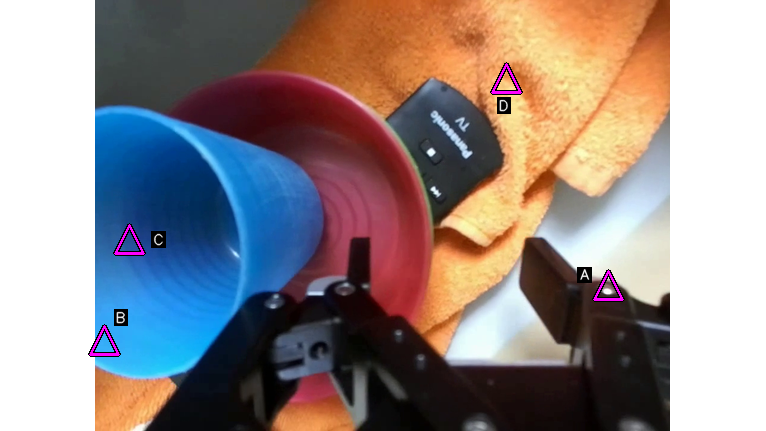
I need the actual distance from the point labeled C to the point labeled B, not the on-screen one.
approx 3.7 centimeters
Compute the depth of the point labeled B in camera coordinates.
About 13.1 centimeters.
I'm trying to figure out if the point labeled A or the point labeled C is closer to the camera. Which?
The point labeled A.
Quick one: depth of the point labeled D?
The depth is 18.3 centimeters.
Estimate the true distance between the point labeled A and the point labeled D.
My estimate is 9.5 centimeters.
